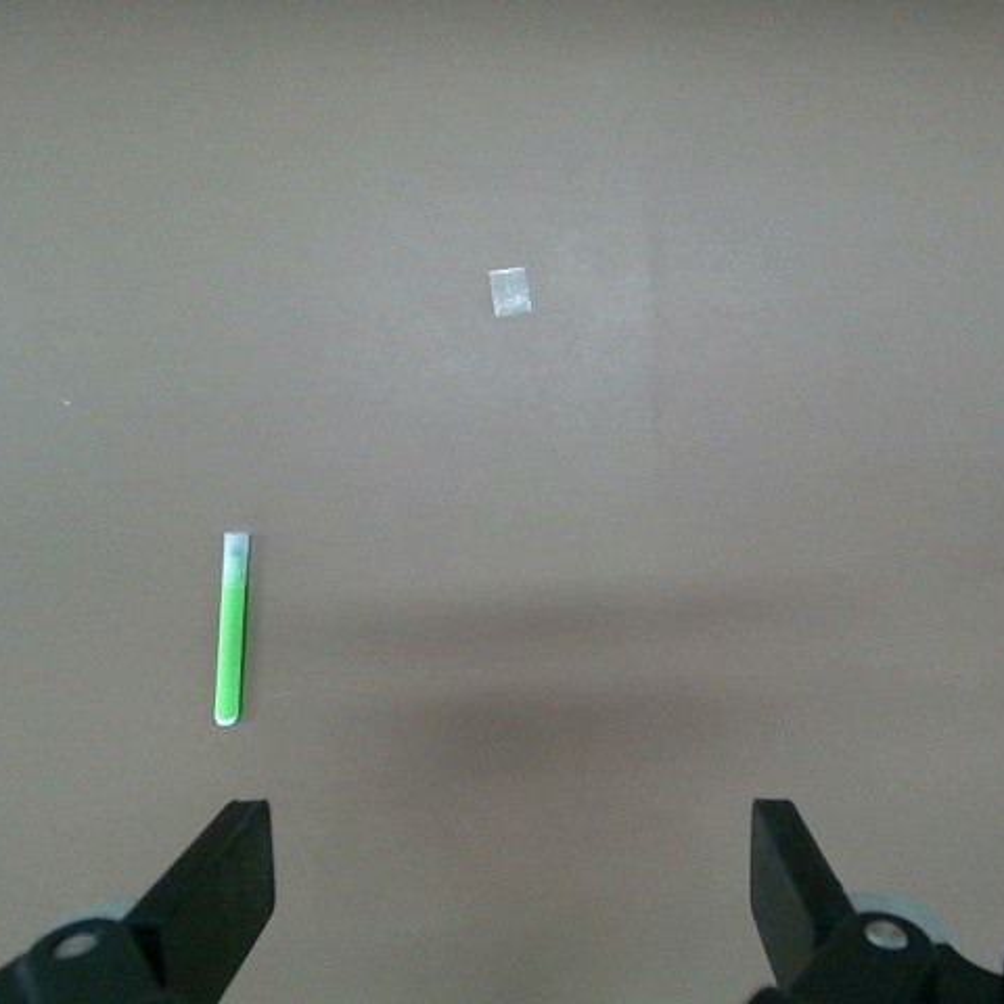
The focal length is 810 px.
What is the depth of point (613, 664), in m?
0.56
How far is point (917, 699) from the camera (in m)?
0.56
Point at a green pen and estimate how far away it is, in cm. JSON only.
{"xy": [235, 542], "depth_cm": 54.2}
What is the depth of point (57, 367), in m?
0.53
